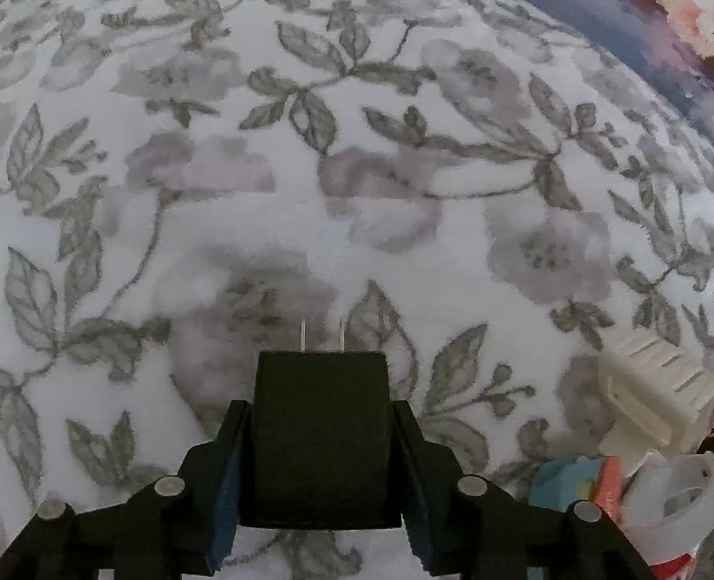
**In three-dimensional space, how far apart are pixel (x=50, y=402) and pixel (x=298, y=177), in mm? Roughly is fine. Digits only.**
135

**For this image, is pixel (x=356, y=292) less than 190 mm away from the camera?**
yes

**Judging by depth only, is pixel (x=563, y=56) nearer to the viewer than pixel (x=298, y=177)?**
no

